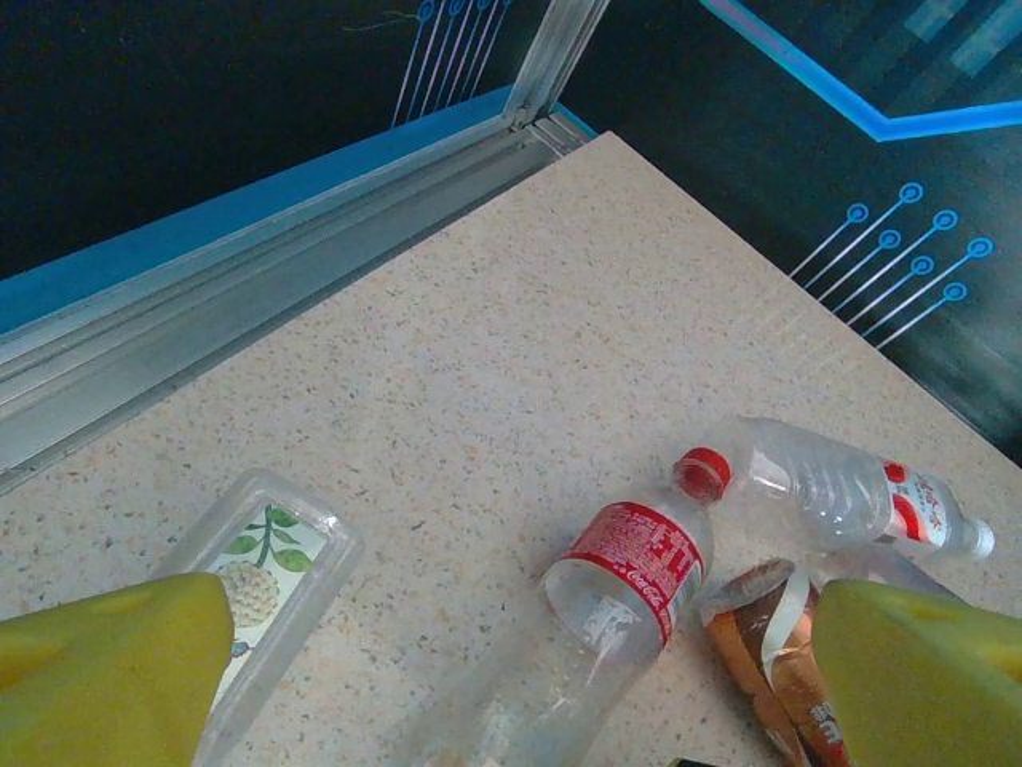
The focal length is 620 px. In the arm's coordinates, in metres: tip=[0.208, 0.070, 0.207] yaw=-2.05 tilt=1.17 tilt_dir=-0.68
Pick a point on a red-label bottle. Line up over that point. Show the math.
Red-label bottle: pixel (626, 579)
Going straight down, the gripper lands at: (297, 757)
Offset right in the picture ≈ 0.115 m
Offset up in the picture ≈ 0.069 m
Picture right, in the arm's axes = (cos(yaw), sin(yaw)) = (cos(-2.05), sin(-2.05)) = (-0.461, -0.887)
Picture up, in the arm's axes = (-sin(yaw), cos(yaw)) = (0.887, -0.461)
Move = offset right × picture right + offset up × picture up = 0.115 × (-0.461, -0.887) + 0.069 × (0.887, -0.461) = (0.008, -0.134) m
Goal = tip + move = (0.208, 0.070) + (0.008, -0.134) = (0.216, -0.064) m
Distance to move = √(0.008² + (-0.134)²) = 0.134 m
Lined up before moving (within 0.02 m)? 0.134 ≥ 0.02, so no
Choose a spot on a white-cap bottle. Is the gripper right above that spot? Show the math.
White-cap bottle: pixel (847, 488)
Going straight down, the gripper lands at: (297, 757)
Offset right in the picture ≈ 0.283 m
Offset up in the picture ≈ 0.152 m
Picture right, in the arm's axes = (cos(yaw), sin(yaw)) = (cos(-2.05), sin(-2.05)) = (-0.461, -0.887)
Picture up, in the arm's axes = (-sin(yaw), cos(yaw)) = (0.887, -0.461)
Move = offset right × picture right + offset up × picture up = 0.283 × (-0.461, -0.887) + 0.152 × (0.887, -0.461) = (0.004, -0.321) m
Goal = tip + move = (0.208, 0.070) + (0.004, -0.321) = (0.212, -0.251) m
Distance to move = √(0.004² + (-0.321)²) = 0.321 m
Lined up (within 0.02 m)? 0.321 ≥ 0.02, so no
